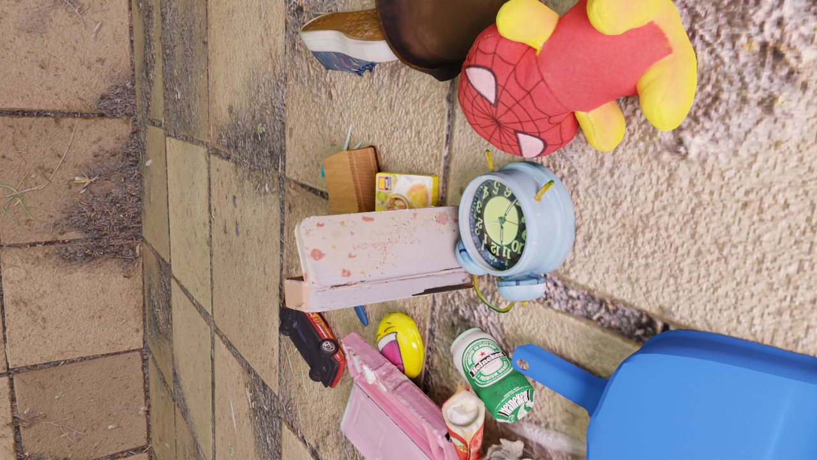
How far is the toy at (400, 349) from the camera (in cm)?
79.4
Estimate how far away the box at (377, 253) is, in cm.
64.5
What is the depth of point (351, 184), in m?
0.792
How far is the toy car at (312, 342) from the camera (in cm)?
102.2
